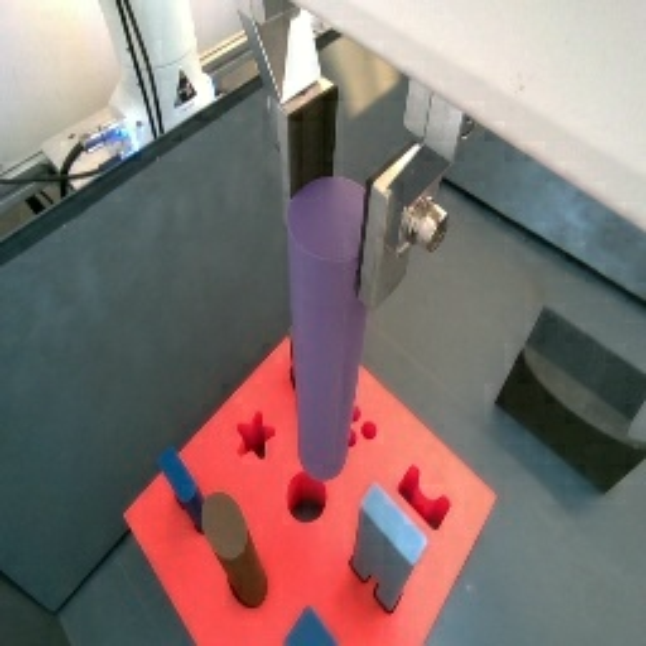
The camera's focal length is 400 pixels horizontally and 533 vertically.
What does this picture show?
A robot gripper holds a purple cylinder above a red board with shaped holes, some of which already have blue and brown pieces in them.
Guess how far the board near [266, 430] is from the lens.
381mm
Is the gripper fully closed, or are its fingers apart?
Its fingers are apart, held open around the object between them.
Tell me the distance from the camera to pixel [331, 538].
328mm
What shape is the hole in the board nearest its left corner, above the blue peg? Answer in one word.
Star
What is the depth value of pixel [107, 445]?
368mm
